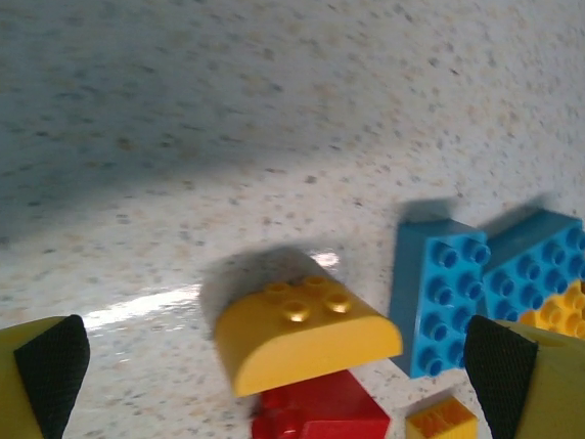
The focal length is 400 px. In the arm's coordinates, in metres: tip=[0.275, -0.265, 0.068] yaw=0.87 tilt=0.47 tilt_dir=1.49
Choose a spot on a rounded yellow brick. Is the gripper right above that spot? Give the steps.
Rounded yellow brick: at (307, 330)
Spot straight below the gripper: (216, 257)
Gap right in the picture ≈ 0.021 m
Gap up in the picture ≈ -0.016 m
Picture right, in the arm's axes = (cos(yaw), sin(yaw)) = (cos(0.87), sin(0.87)) = (0.645, 0.764)
Picture up, in the arm's axes = (-sin(yaw), cos(yaw)) = (-0.764, 0.645)
Move = gap right * picture right + gap up * picture up = 0.021 * (0.645, 0.764) + (-0.016) * (-0.764, 0.645) = (0.026, 0.006) m
Goal = tip + move = (0.275, -0.265) + (0.026, 0.006) = (0.301, -0.259) m
Distance to move = sqrt(0.026^2 + 0.006^2) = 0.027 m
Lined up (within 0.02 m)? 0.027 >= 0.02, so no
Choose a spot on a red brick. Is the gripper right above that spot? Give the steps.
Red brick: at (321, 418)
Spot straight below the gripper: (216, 257)
Gap right in the picture ≈ 0.029 m
Gap up in the picture ≈ -0.055 m
Picture right, in the arm's axes = (cos(yaw), sin(yaw)) = (cos(0.87), sin(0.87)) = (0.645, 0.764)
Picture up, in the arm's axes = (-sin(yaw), cos(yaw)) = (-0.764, 0.645)
Move = gap right * picture right + gap up * picture up = 0.029 * (0.645, 0.764) + (-0.055) * (-0.764, 0.645) = (0.061, -0.013) m
Goal = tip + move = (0.275, -0.265) + (0.061, -0.013) = (0.336, -0.278) m
Distance to move = sqrt(0.061^2 + (-0.013)^2) = 0.062 m
Lined up (within 0.02 m)? 0.062 >= 0.02, so no
